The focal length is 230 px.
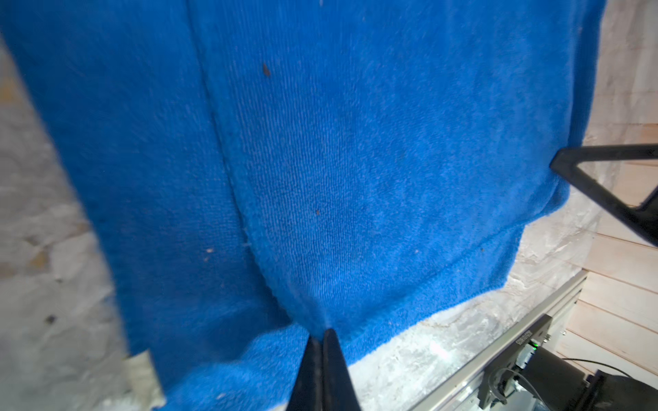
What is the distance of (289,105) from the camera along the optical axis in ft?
0.253

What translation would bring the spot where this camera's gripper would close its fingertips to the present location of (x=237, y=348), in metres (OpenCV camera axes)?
(-0.034, 0.002, 0.001)

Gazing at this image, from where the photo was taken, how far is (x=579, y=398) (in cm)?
28.2

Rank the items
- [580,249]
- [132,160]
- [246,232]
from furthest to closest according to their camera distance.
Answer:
[580,249] > [246,232] > [132,160]

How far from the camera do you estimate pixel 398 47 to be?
0.294ft

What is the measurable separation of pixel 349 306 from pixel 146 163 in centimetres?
10.4

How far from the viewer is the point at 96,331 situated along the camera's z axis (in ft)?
0.234

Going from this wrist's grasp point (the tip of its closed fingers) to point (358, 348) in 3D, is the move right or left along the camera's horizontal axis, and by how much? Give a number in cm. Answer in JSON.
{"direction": "right", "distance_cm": 2.3}

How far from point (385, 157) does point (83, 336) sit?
120mm

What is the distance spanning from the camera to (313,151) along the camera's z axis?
8.6 centimetres

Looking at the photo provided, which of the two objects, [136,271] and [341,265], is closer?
[136,271]

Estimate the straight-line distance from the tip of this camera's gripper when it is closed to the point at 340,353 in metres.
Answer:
0.018

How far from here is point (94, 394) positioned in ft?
0.248

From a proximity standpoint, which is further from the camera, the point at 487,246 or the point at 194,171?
the point at 487,246

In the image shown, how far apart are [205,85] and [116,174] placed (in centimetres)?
3.3

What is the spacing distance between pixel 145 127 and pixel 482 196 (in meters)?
0.177

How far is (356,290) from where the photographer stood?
0.120m

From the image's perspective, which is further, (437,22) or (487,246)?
(487,246)

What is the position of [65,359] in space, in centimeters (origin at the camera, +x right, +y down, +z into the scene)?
(-7.8, 4.2, 6.9)

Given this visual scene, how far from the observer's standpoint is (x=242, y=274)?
8.9cm

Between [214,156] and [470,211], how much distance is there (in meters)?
0.151

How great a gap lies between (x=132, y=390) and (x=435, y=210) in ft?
0.496

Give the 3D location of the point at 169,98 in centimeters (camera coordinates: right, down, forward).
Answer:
(-4.1, -2.9, 6.3)

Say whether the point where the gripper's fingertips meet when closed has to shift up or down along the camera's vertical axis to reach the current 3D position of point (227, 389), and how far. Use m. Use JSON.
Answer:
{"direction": "down", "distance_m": 0.021}

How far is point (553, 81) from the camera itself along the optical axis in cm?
16.0

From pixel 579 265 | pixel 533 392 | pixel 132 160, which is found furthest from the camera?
pixel 579 265

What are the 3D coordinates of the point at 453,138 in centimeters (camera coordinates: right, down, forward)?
(6.9, -3.6, 12.0)
